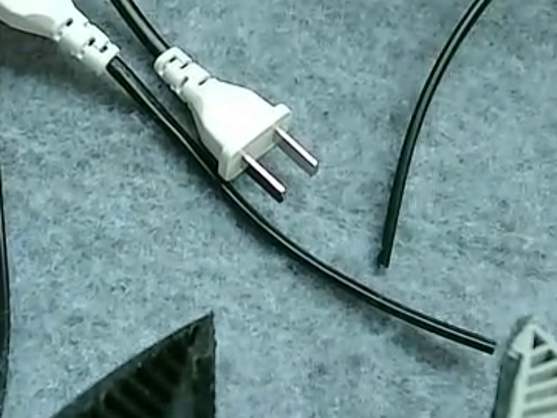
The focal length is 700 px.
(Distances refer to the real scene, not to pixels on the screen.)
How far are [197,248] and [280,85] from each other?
54 mm

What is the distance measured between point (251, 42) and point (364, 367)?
0.098 meters

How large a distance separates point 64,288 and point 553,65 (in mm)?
156

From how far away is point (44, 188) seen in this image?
7.34 inches

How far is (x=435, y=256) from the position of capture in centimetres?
19.4

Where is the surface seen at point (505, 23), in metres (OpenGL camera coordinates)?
(0.069, 0.056, -0.218)

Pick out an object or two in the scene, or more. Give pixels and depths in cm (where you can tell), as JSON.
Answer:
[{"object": "black cable", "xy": [350, 285]}, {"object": "loose two-prong plug", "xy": [234, 121], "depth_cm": 18.5}]

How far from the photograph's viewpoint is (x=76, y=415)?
9.4 cm

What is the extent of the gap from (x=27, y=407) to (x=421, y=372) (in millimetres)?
102

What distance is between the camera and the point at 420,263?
193mm

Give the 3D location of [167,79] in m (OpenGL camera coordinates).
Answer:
(-0.031, 0.036, -0.194)

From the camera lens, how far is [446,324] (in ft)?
0.604

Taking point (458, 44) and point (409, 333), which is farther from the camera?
point (458, 44)

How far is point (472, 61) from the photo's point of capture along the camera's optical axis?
21.3cm

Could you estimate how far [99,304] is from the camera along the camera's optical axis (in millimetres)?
180

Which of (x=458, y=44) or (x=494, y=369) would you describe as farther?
(x=458, y=44)

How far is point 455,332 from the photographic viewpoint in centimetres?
18.3
